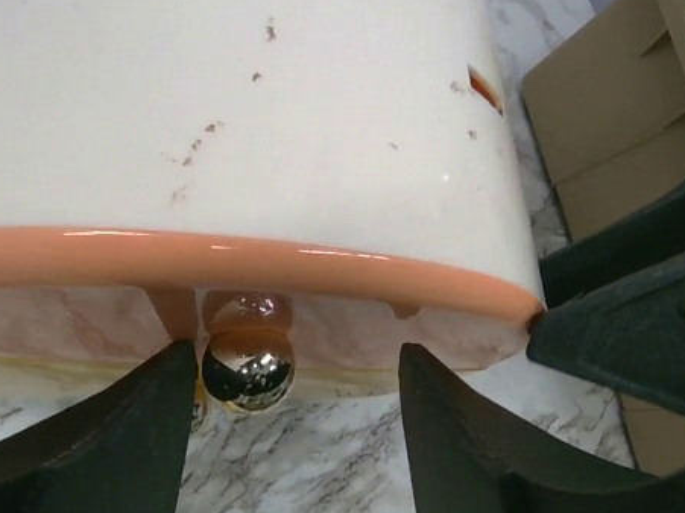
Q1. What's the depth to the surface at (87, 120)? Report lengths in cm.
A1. 10.9

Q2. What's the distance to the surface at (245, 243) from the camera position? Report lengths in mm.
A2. 106

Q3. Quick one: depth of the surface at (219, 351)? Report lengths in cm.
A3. 14.0

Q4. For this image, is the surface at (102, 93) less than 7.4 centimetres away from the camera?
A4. nope

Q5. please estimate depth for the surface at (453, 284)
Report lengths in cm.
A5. 12.3

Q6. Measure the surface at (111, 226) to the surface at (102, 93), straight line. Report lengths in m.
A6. 0.027

